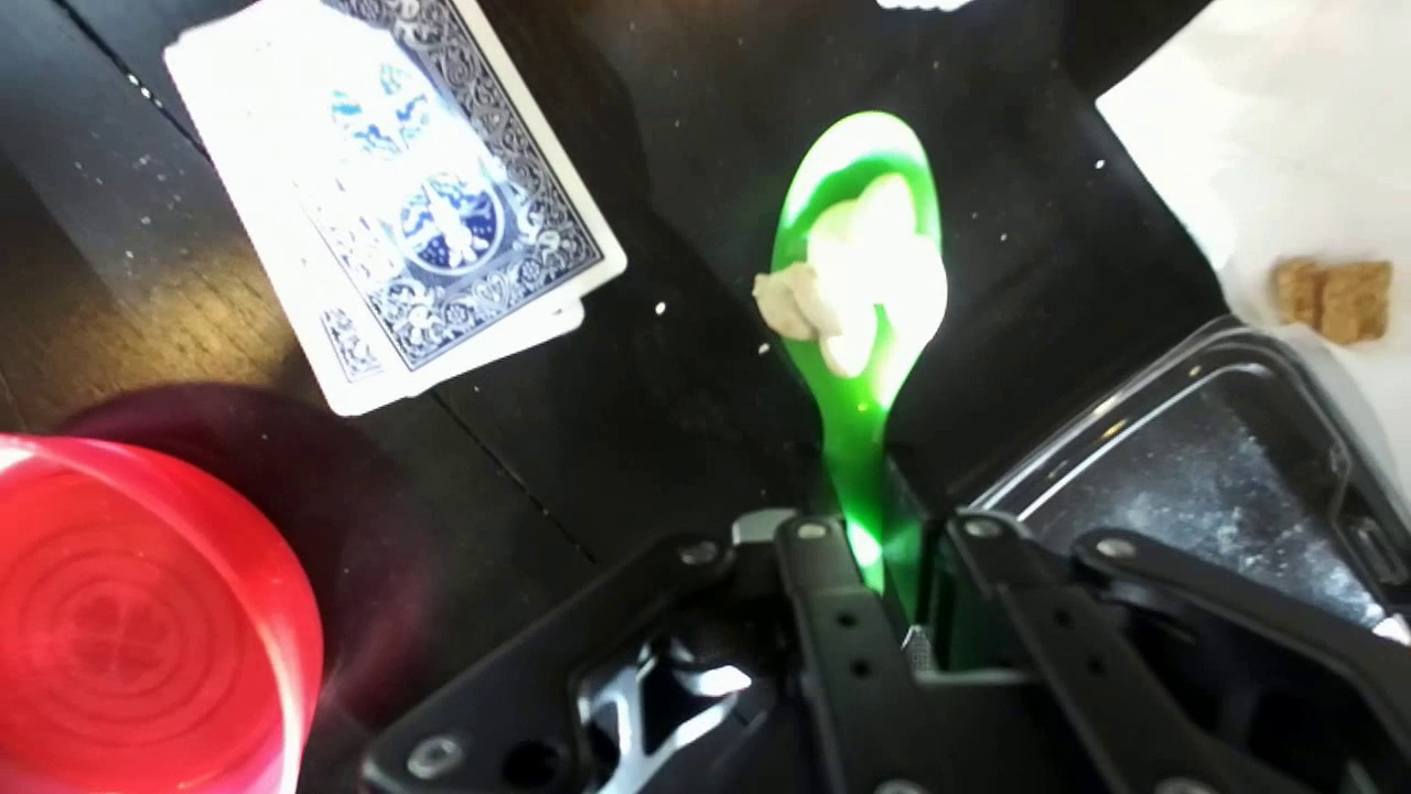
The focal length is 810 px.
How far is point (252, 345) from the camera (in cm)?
19.5
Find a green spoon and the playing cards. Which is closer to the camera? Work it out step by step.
Green spoon: at (854, 425), depth ≈ 15.4 cm
Playing cards: at (419, 222), depth ≈ 19.0 cm
Depths: 15.4 < 19.0
Closer to the camera: green spoon
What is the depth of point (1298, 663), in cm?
9.7
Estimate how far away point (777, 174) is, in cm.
19.6
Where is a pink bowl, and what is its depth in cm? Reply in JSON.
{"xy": [121, 628], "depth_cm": 20.0}
